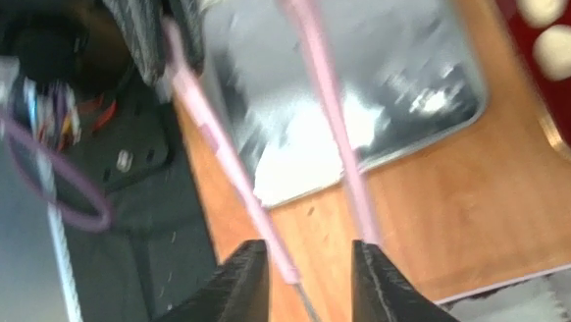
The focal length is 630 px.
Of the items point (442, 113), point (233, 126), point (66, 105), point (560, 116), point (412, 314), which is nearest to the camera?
point (412, 314)

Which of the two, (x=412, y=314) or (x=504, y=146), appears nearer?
(x=412, y=314)

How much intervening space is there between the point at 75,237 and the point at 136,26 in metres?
0.360

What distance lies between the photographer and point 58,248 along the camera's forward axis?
1.650ft

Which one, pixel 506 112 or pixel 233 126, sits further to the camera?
pixel 233 126

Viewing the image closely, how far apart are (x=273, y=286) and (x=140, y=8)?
0.962 ft

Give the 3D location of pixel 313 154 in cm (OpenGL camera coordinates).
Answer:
(2.0, 0.4, -44.6)

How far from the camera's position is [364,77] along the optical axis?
44.5 cm

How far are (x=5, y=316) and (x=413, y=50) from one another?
0.376 meters

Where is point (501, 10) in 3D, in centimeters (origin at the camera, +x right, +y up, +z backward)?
(14.5, 10.0, -41.9)

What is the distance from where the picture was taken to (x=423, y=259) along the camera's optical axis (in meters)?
0.404

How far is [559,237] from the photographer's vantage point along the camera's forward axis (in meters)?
0.377

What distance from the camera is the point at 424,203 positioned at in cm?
41.1

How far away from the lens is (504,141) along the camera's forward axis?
1.319ft

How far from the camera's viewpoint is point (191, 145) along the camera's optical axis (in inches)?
19.02

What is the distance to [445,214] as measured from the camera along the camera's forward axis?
15.95 inches

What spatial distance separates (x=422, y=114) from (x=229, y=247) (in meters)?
0.164

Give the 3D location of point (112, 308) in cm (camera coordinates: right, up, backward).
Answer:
(-12.8, -11.0, -47.3)

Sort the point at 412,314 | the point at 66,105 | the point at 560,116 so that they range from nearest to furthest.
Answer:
the point at 412,314 < the point at 560,116 < the point at 66,105

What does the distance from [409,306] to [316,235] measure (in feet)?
1.106

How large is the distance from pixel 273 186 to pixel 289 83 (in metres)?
0.076

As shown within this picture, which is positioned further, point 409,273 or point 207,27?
point 207,27

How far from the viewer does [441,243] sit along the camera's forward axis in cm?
40.2
